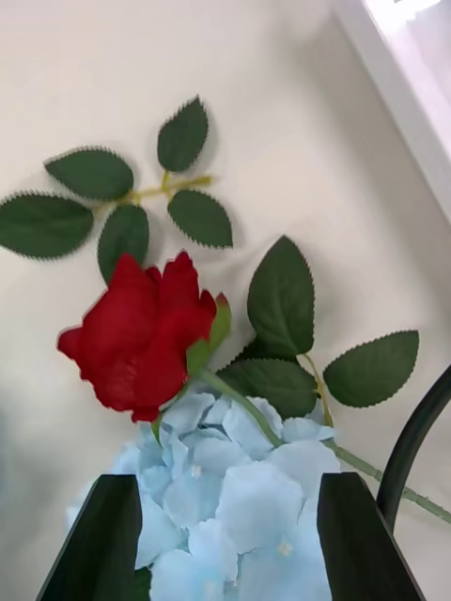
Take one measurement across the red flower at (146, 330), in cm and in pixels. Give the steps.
True size ≈ 4.8 cm
Edges: (103, 297), (185, 361)
Apparent size = sqrt((185 - 103)^2 + (361 - 297)^2) = 104 px
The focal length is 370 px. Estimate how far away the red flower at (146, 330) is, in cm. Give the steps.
Distance = focal length * true size / apparent size = 370 * 4.8 / 104 = 17.1 cm
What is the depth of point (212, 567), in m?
0.145
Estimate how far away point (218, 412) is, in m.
0.195
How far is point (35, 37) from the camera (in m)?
0.220
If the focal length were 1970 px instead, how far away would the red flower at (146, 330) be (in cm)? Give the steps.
Distance = focal length * true size / apparent size = 1970 * 4.8 / 104 = 90.9 cm
